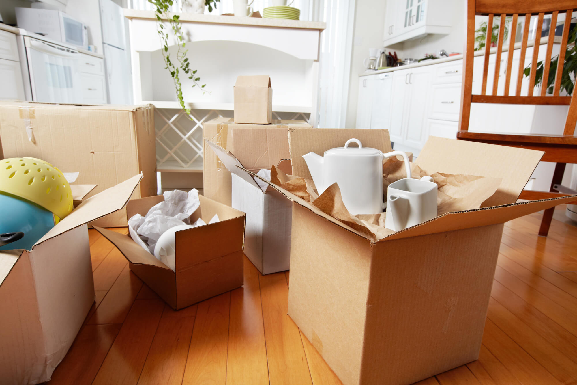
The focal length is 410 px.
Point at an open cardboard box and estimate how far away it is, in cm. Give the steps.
Pixel: (192, 256)
Edge pixels: (97, 230), (241, 252)
Size in pixels = √((241 − 97)² + (252 − 230)²) = 146 px
Real size ≈ 33.0 cm
Depth = focal length × real size ÷ size in pixels = 410 × 33.0 ÷ 146 = 92.7 cm
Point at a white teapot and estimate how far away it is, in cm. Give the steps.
Pixel: (353, 174)
Edge pixels: (303, 158), (409, 177)
Size in pixels = √((409 − 303)² + (177 − 158)²) = 108 px
Real size ≈ 19.7 cm
Depth = focal length × real size ÷ size in pixels = 410 × 19.7 ÷ 108 = 74.8 cm
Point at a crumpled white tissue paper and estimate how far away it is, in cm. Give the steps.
Pixel: (165, 217)
Edge pixels: (131, 237), (197, 199)
Size in pixels = √((197 − 131)² + (237 − 199)²) = 76 px
Real size ≈ 20.5 cm
Depth = focal length × real size ÷ size in pixels = 410 × 20.5 ÷ 76 = 110.6 cm
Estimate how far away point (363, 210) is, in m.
0.746
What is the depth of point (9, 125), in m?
1.240
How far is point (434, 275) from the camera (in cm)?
66.1
